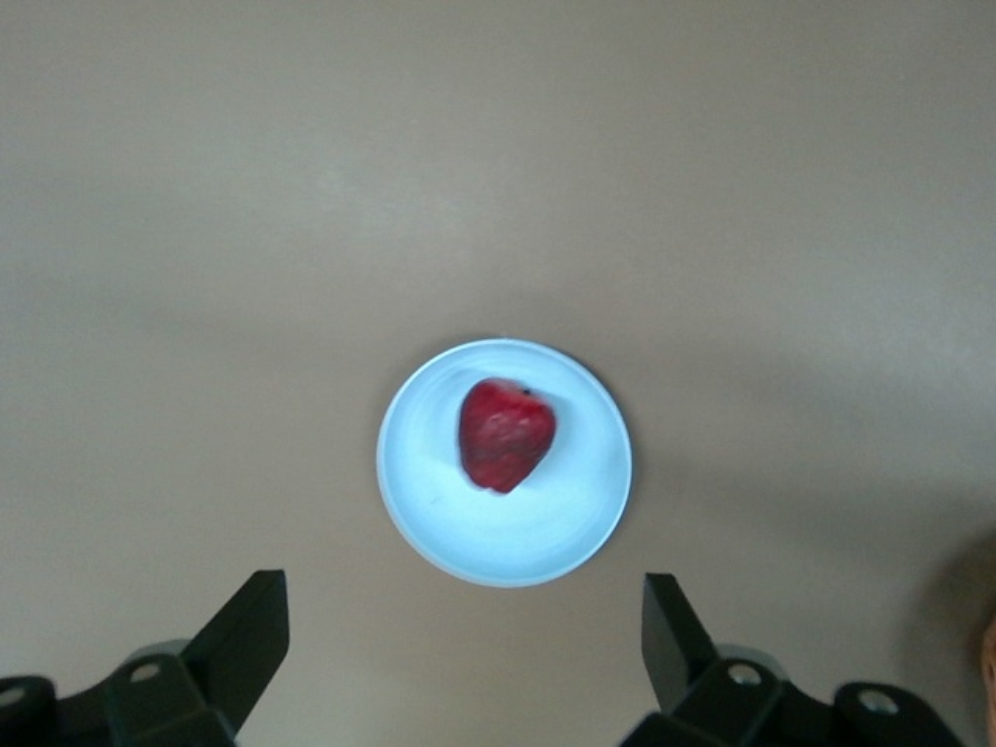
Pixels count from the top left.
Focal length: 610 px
(1) How far is the apple at x=506, y=428 in front of your fingers, counting only the direction they point (millimeters)? Number only.
Solution: 255
(2) distance left right from fingers to the plate at x=523, y=537 (millimeters)? Number only. Positive means right.
Solution: 27
(3) Determine if the end effector, advanced 700mm along its pointing direction, would still be short of the plate at x=523, y=537. Write 1 for yes and 0 for no.
Solution: 0
(4) how far left-right is the apple at x=506, y=428 relative to the hand
(in millimeters) Number only. Positive means right.
Solution: 12
